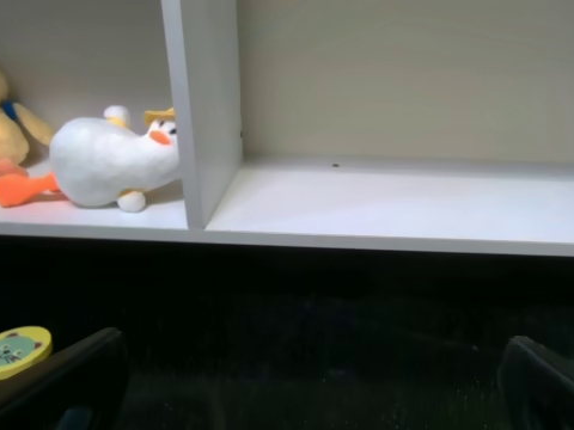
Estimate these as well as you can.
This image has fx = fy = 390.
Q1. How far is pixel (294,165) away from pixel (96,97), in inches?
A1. It's about 9.0 inches.

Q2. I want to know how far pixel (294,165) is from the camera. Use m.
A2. Around 0.455 meters.

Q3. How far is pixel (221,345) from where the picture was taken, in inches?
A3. Roughly 13.1 inches.

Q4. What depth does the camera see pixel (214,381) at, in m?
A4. That's 0.299 meters.

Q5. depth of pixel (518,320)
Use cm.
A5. It's roughly 35.0 centimeters from the lens.

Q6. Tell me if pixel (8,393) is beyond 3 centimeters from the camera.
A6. Yep

